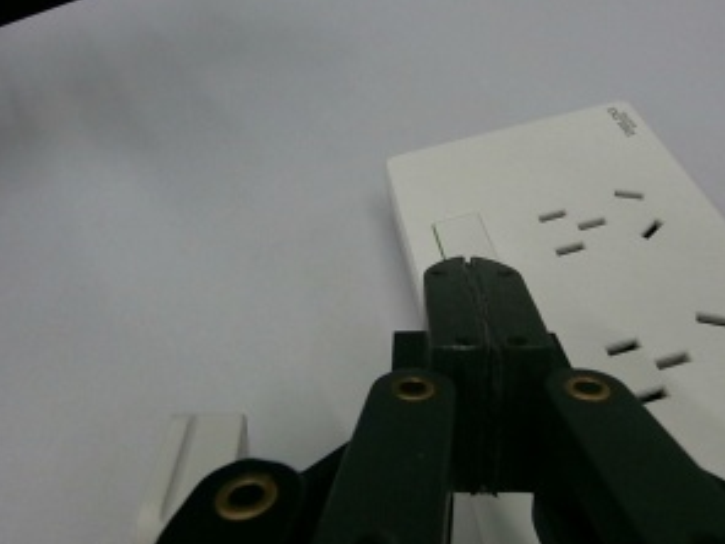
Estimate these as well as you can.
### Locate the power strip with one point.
column 689, row 278

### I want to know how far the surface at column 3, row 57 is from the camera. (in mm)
around 326 mm

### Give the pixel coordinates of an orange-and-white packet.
not found

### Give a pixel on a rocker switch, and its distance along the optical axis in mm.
column 461, row 234, 148 mm

